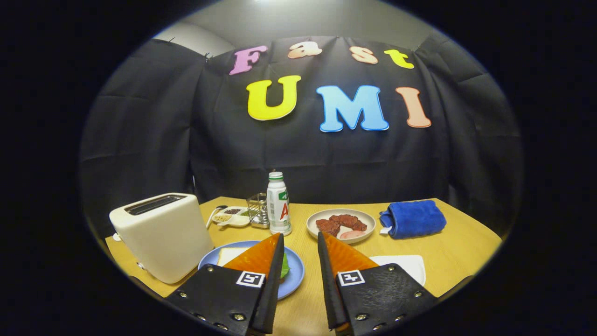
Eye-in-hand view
**If I'm looking through this camera, how far away is the folded blue towel? Report lengths in centimetres. A rough figure will do. Return JSON.**
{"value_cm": 30}

**Camera distance of point (197, 155)? Report lengths in centimetres. A rough figure will do. Return JSON.**
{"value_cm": 78}

**Can you measure point (383, 108) to point (256, 106)? Report lengths in centimetres. A rough figure will do. Return JSON.**
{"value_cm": 65}

**Do you think point (343, 61) or the white bottle is closer to the camera? Return JSON.**
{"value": "white bottle"}

